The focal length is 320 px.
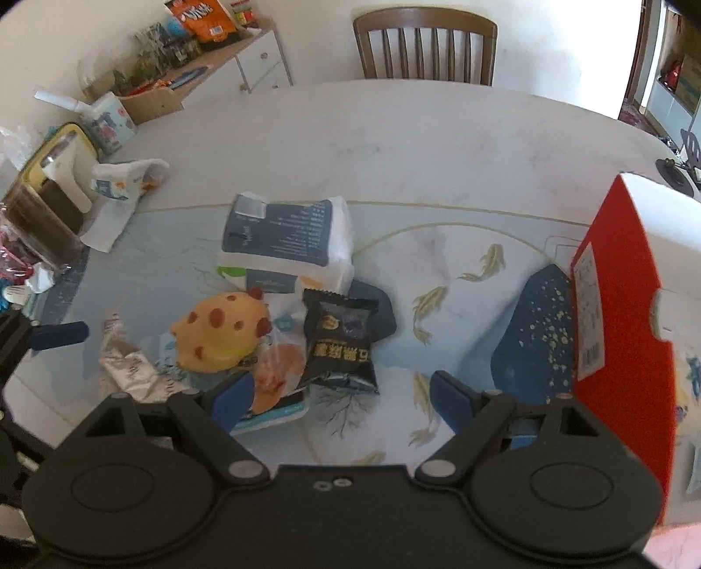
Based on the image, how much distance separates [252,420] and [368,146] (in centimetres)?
31.3

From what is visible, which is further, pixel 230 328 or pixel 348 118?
pixel 348 118

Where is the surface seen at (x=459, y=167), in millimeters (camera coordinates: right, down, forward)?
(124, -140, 313)

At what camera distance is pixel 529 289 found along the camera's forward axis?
23.4cm

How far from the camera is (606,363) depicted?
149 mm

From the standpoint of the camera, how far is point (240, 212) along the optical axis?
238mm

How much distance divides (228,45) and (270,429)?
1.069 m

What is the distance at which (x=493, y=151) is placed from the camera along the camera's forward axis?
1.049 feet

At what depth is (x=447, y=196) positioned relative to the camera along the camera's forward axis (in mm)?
295

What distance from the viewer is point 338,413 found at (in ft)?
0.705

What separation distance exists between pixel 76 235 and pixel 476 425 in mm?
551

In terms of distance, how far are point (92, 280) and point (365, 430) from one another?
386 millimetres

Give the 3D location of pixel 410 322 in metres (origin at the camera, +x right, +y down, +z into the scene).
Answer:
(0.050, 0.017, 0.239)

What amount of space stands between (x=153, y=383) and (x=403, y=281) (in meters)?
0.202

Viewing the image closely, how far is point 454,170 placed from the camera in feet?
1.024

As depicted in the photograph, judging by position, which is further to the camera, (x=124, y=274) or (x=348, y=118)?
(x=348, y=118)

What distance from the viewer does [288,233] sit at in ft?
0.757

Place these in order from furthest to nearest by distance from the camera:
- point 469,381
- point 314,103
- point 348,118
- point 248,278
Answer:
point 314,103
point 348,118
point 248,278
point 469,381

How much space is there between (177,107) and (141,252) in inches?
17.45

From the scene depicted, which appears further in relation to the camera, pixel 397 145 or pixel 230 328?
pixel 397 145

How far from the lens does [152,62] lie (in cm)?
63.9

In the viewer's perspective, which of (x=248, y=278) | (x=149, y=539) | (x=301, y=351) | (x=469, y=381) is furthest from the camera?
(x=248, y=278)

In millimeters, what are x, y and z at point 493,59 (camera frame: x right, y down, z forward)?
(470, -746, 731)
